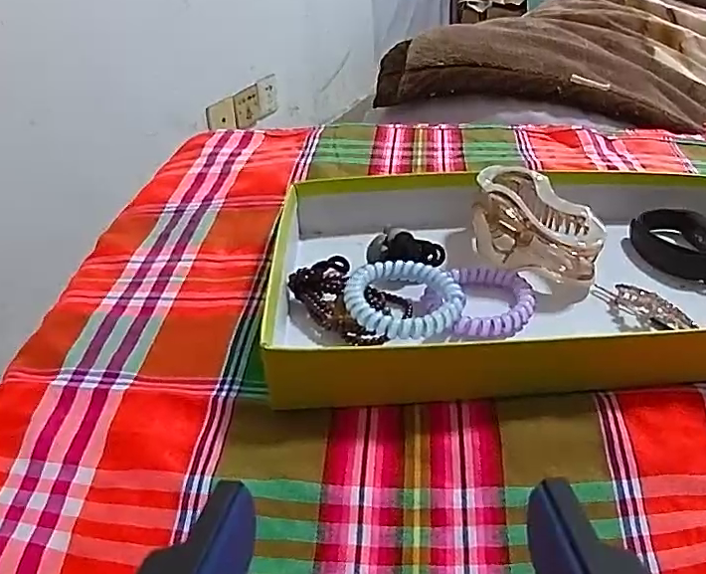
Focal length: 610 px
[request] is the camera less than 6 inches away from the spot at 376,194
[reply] no
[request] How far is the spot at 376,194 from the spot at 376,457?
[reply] approximately 6.8 inches
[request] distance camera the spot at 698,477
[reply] approximately 7.9 inches
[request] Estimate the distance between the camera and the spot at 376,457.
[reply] approximately 8.9 inches
